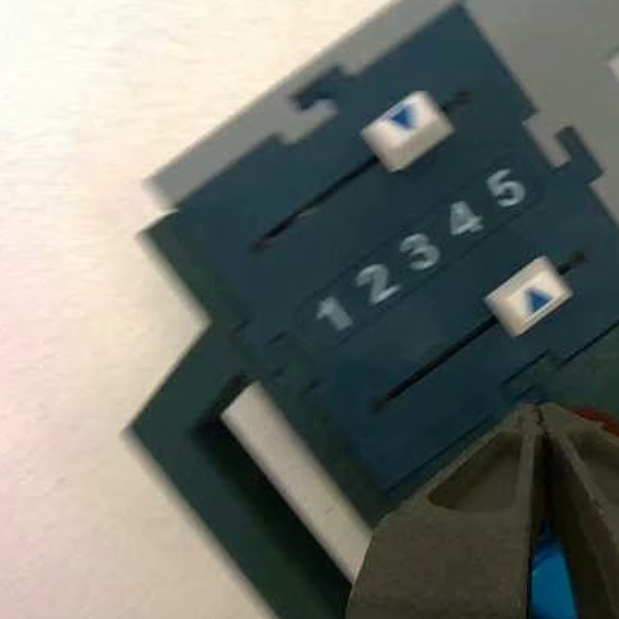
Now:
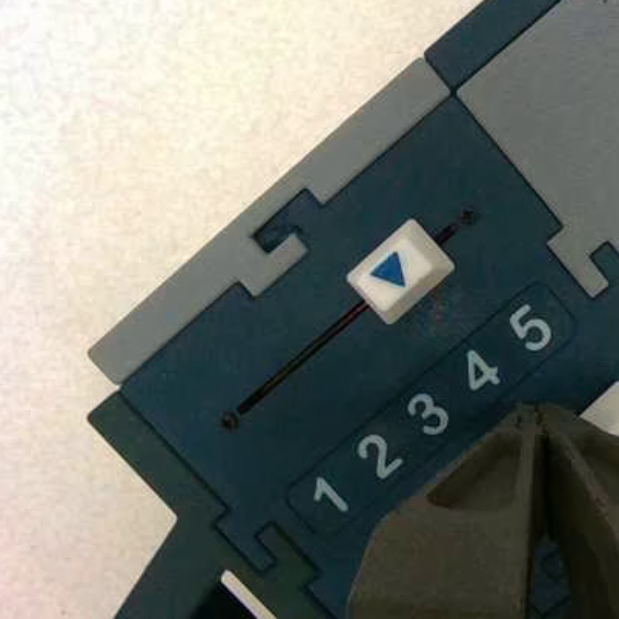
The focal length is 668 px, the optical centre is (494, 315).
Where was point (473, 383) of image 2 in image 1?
[457, 229]
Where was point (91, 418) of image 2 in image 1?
[144, 235]
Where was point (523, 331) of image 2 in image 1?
[500, 189]
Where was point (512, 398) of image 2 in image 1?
[487, 244]
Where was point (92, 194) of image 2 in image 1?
[134, 105]
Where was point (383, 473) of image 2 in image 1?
[377, 298]
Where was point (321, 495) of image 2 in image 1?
[323, 315]
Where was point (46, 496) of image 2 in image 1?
[58, 371]
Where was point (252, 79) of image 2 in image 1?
[283, 20]
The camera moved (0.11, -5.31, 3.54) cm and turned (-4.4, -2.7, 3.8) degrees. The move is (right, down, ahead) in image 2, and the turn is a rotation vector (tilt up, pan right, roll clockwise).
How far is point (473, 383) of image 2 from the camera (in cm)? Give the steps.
In image 1: (457, 229)
Lens distortion: small
With the camera's turn undone = (457, 229) rotated by (4.4, 2.7, -3.8) degrees = (481, 178)
Disparity in y = 178 − 383 = -205 px
Pixels from centre = 178 − 315 = -137 px
Depth = (focal length × move down − pixels from centre × move ahead) ÷ disparity = (668 × (-5.31) − (-137) × 3.54) ÷ (-205) = (-3547.08 − (-484.98)) ÷ (-205) = -3062.1 ÷ (-205) = 14.9 cm
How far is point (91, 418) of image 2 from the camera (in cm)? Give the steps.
In image 1: (144, 235)
Lens distortion: small
With the camera's turn undone = (144, 235) rotated by (4.4, 2.7, -3.8) degrees = (174, 207)
Disparity in y = 207 − 418 = -211 px
Pixels from centre = 207 − 315 = -108 px
Depth = (focal length × move down − pixels from centre × move ahead) ÷ disparity = (668 × (-5.31) − (-108) × 3.54) ÷ (-211) = (-3547.08 − (-382.32)) ÷ (-211) = -3164.76 ÷ (-211) = 15.0 cm
